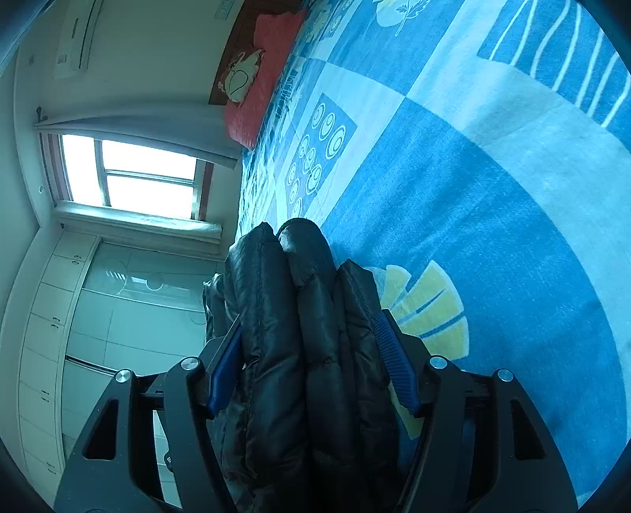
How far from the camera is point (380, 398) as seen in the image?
0.101 m

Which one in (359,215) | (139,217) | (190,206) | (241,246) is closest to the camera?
(241,246)

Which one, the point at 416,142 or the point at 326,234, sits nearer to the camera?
the point at 416,142

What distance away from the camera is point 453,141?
93 millimetres

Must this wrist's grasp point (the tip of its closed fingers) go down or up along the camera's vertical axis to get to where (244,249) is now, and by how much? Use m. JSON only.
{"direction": "up", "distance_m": 0.040}

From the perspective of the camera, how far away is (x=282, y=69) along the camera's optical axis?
84.3 centimetres

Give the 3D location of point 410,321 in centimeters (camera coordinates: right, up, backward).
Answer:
(4.8, -3.4, -11.4)

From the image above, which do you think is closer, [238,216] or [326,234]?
[326,234]

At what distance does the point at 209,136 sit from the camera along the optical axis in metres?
1.427

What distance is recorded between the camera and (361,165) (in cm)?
17.2

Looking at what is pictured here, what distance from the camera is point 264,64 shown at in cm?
89.4

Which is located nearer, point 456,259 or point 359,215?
point 456,259

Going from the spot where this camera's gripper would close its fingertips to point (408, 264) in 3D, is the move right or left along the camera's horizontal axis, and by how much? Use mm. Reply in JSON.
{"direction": "right", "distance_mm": 47}

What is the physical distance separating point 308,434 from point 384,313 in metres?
0.068

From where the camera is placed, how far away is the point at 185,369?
2.75 inches

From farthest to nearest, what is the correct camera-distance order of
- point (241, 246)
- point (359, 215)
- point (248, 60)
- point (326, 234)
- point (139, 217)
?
point (139, 217) → point (248, 60) → point (326, 234) → point (359, 215) → point (241, 246)

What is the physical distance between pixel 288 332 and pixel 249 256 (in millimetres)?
49

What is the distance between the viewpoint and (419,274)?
0.113m

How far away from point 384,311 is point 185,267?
264.5 cm

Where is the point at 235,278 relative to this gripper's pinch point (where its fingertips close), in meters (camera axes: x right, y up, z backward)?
(-0.046, 0.023, -0.002)

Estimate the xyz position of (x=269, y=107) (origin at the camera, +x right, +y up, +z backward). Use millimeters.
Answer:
(-208, 648, -919)

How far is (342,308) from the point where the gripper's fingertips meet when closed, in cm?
1.6

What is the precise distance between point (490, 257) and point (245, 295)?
0.113 m

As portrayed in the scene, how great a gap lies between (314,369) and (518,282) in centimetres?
9.4

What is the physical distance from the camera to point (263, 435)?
8.0cm

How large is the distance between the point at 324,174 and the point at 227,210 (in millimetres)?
2039

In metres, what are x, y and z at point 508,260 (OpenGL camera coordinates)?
(0.070, -0.002, -0.068)
